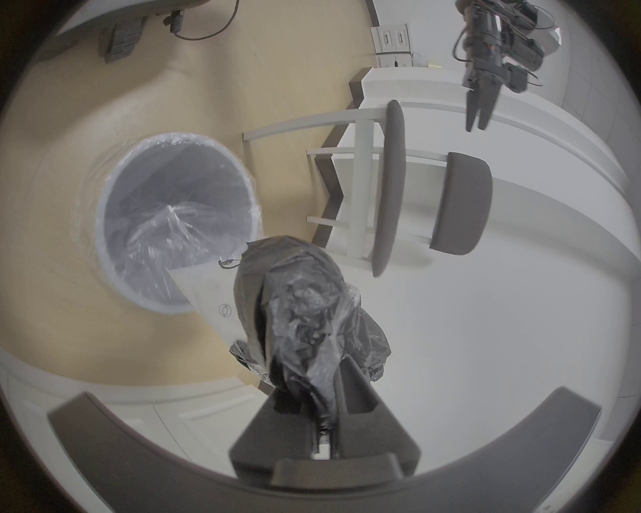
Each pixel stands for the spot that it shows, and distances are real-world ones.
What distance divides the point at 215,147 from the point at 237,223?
13.4 cm

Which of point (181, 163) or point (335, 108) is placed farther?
point (335, 108)

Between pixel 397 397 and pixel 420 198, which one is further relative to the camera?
pixel 420 198

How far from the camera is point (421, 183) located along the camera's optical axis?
2.268 feet

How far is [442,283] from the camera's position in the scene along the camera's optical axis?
66.8cm

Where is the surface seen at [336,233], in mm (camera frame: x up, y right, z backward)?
(127, 86, -937)

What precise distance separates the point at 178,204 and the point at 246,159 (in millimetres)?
312

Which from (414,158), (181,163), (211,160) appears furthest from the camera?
(414,158)

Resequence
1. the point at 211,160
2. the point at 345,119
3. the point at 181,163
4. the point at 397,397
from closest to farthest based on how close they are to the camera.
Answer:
the point at 181,163
the point at 211,160
the point at 345,119
the point at 397,397

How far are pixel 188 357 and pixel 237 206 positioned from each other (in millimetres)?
492

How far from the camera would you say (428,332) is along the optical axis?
613mm

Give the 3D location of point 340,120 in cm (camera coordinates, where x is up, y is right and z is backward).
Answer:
(29.5, 4.2, -31.3)

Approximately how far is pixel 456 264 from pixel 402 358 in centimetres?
48.5

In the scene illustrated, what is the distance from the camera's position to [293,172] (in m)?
0.693

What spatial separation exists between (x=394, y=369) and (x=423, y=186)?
0.814 m

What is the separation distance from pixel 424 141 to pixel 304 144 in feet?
1.882

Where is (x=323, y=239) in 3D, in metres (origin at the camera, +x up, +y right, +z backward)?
(0.096, 0.015, -0.946)

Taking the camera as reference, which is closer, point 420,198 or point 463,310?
point 463,310

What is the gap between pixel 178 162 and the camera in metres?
0.175

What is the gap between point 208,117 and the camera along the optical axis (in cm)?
32.0

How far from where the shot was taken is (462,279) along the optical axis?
63.9cm

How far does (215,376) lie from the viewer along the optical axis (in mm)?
506

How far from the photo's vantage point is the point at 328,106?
788mm
